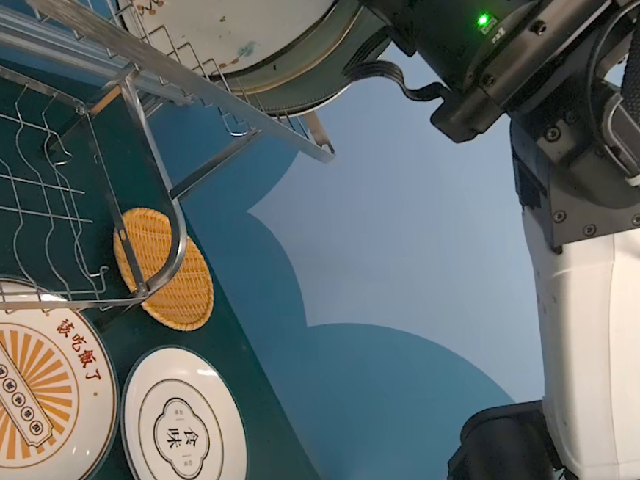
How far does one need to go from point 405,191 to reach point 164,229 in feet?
1.21

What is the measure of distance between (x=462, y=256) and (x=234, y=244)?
382 millimetres

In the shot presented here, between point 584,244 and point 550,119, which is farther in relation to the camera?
point 584,244

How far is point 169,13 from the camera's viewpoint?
0.35m

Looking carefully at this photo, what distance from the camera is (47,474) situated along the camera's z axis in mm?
423

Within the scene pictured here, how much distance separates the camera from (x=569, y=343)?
295 millimetres

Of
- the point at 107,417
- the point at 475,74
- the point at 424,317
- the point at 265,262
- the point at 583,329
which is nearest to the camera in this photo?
the point at 475,74

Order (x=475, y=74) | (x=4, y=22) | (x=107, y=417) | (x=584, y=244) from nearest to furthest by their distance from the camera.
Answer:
(x=475, y=74) → (x=584, y=244) → (x=107, y=417) → (x=4, y=22)

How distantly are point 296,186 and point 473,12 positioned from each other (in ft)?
1.99

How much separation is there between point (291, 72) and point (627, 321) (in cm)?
25.4

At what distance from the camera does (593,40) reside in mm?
215

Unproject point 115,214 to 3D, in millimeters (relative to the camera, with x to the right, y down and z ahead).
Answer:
(-248, -28, 592)

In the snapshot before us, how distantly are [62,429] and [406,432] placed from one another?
20.74 inches

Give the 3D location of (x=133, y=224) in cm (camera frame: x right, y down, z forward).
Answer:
(-25.3, -1.9, 66.0)

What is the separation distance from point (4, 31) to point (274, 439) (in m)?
0.60

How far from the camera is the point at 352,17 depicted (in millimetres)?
333

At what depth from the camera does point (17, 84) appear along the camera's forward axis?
0.58 meters

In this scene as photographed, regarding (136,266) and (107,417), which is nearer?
(107,417)

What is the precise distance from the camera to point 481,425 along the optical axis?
16.28 inches

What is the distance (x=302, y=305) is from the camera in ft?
2.74

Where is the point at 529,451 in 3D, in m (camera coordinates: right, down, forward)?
(0.160, 0.150, 0.384)

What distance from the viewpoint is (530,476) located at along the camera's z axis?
370 mm
